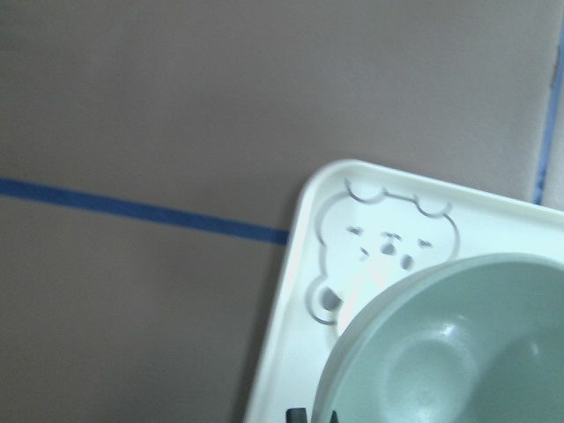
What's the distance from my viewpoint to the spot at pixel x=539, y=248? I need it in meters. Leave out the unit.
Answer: 0.319
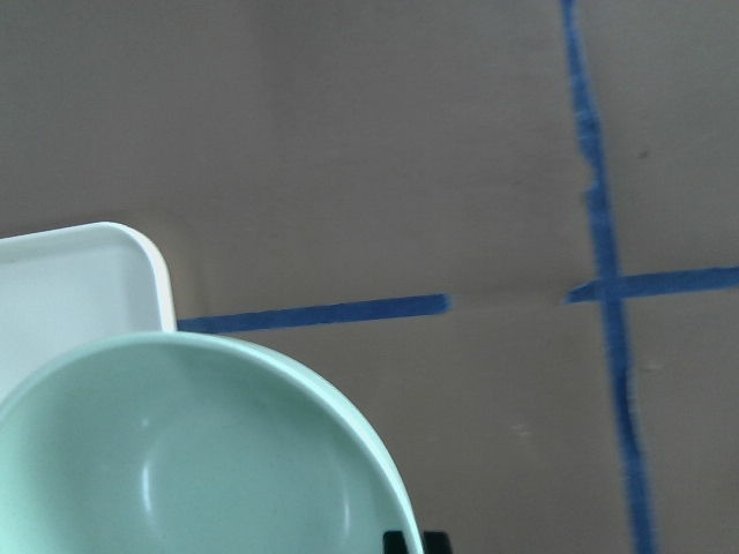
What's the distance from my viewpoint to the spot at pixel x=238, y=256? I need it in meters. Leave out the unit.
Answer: 0.284
